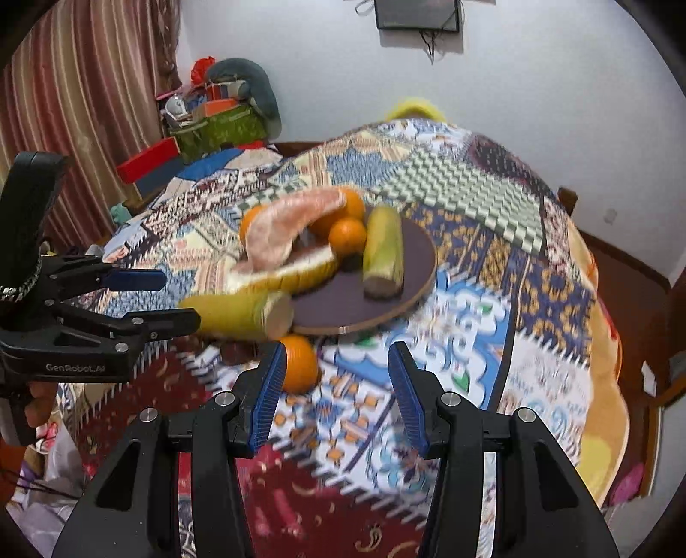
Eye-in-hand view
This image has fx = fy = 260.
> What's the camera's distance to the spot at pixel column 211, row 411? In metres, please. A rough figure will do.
Roughly 0.07 meters
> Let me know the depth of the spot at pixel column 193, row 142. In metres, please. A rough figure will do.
Roughly 1.32 meters
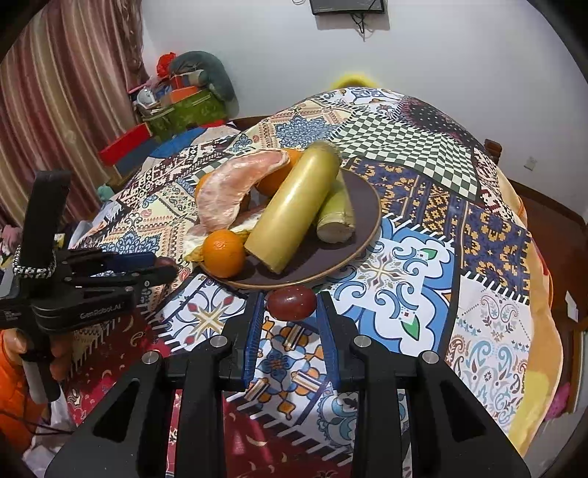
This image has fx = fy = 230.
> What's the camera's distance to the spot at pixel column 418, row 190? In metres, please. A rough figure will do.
Roughly 0.24 meters
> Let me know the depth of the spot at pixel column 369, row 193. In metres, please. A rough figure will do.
Roughly 0.22 meters
